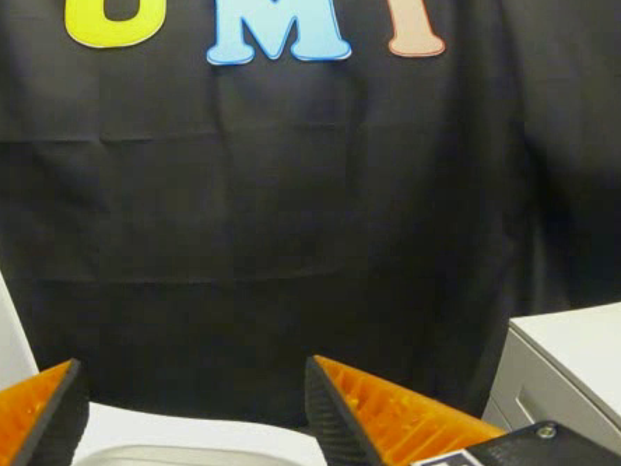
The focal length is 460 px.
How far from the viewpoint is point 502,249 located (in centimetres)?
113.3

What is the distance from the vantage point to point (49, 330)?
0.98 m

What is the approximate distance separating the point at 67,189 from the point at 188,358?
0.56m

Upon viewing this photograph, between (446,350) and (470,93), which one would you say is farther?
(446,350)

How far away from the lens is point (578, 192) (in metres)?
0.93

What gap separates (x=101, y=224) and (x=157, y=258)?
160 millimetres

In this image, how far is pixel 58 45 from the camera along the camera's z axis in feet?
2.92

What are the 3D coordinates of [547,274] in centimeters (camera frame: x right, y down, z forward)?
(61.1, 14.0, 106.0)

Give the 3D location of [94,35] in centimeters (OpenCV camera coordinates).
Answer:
(-50.6, -54.4, 91.6)

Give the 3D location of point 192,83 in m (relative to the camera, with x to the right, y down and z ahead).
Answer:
(-0.267, -0.399, 0.988)

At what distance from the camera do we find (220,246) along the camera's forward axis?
41.53 inches

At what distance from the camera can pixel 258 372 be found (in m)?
1.15

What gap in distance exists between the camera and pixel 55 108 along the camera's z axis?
0.91 m

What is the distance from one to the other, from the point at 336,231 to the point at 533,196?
527mm

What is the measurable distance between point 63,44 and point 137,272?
2.189 feet

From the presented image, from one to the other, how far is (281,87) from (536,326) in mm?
826

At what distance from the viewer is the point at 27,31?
2.797 ft

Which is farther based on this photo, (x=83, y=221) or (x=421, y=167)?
(x=421, y=167)

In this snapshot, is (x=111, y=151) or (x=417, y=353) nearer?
(x=111, y=151)

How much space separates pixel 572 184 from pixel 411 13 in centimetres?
64.4

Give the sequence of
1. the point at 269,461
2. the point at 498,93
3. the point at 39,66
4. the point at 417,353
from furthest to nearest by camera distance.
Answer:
1. the point at 417,353
2. the point at 498,93
3. the point at 39,66
4. the point at 269,461

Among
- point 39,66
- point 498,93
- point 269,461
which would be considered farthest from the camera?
point 498,93

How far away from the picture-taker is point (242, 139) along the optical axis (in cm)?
102.9
